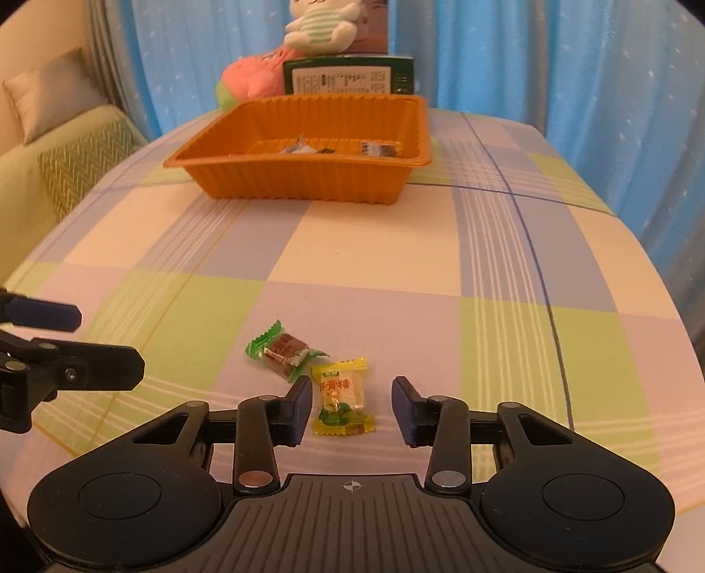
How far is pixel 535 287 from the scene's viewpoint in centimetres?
24.0

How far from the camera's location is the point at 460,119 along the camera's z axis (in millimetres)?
554

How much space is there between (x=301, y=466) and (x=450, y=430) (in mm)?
108

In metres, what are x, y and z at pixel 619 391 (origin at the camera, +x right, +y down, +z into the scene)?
(0.188, 0.060, 0.168)

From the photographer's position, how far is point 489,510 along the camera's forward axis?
46 millimetres

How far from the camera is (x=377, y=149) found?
0.354m

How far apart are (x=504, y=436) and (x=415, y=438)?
29 millimetres

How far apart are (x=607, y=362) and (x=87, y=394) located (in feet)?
1.250

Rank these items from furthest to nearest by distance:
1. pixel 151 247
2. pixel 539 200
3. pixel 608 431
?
pixel 539 200
pixel 151 247
pixel 608 431

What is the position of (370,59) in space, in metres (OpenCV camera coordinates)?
(0.029, -0.367, 0.396)

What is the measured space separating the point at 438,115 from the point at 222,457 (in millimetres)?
666

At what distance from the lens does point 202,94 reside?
96.2cm

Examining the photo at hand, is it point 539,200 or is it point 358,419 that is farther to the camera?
point 539,200

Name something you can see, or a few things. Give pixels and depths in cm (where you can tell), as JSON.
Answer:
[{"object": "cushion", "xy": [48, 162]}, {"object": "yellow candy", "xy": [341, 396], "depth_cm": 16.8}, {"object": "green-wrapped brown candy", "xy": [284, 350], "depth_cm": 19.0}, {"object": "plush rabbit", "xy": [326, 22], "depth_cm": 37.8}, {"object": "orange tray", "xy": [304, 180], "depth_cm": 30.5}]

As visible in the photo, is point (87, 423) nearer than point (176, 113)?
Yes

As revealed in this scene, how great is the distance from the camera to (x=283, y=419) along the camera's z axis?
0.302ft

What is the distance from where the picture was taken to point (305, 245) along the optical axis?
11.04 inches

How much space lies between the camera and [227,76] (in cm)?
49.8
